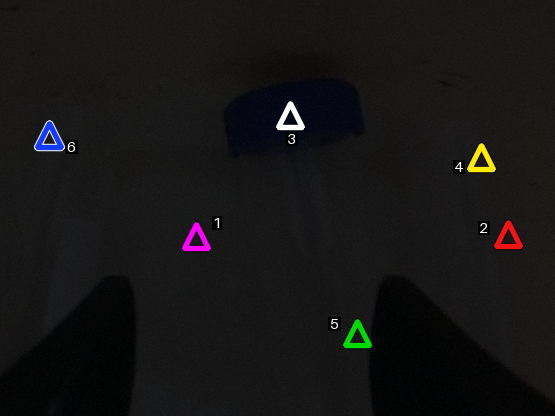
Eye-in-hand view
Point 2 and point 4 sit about 22mm from each other.
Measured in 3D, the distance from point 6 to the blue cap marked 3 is 73mm.
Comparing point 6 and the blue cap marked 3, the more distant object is point 6.
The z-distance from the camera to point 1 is 194mm.
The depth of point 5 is 192mm.
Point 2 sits 192mm from the camera.
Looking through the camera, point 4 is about 192mm away.
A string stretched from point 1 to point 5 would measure 51mm.
